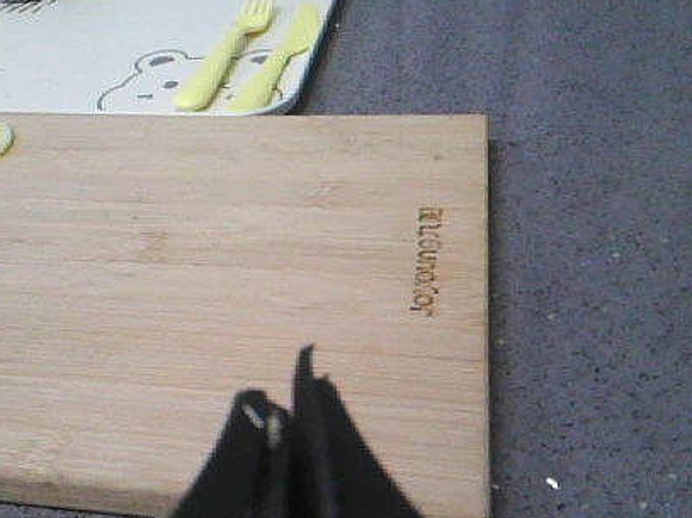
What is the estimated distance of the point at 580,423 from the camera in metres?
0.30

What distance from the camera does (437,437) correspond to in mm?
277

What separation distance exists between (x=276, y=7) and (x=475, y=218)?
31.2cm

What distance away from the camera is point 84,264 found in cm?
35.7

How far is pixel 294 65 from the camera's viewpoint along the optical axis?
1.718 feet

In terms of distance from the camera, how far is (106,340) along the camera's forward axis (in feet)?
1.04

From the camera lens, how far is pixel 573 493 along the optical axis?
27.8cm

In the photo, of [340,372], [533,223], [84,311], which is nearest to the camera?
[340,372]

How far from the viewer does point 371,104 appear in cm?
49.1

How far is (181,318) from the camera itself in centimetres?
32.7

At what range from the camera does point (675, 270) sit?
0.36m

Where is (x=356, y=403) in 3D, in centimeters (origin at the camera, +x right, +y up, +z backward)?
(0.3, -4.9, -28.9)

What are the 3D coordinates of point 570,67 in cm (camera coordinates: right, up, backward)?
(13.4, 11.6, -51.4)

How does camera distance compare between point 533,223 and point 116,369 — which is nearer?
point 116,369

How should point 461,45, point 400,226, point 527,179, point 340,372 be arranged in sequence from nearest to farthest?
point 340,372, point 400,226, point 527,179, point 461,45

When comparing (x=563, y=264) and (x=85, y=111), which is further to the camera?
(x=85, y=111)

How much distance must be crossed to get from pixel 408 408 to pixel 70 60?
391mm

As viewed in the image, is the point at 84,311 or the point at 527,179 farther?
the point at 527,179

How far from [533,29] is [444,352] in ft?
1.07

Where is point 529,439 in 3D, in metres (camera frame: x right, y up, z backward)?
(0.062, -0.061, -0.296)

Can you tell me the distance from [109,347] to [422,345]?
11.8 cm

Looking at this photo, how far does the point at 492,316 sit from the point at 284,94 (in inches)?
8.25

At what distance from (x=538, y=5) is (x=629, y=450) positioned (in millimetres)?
384
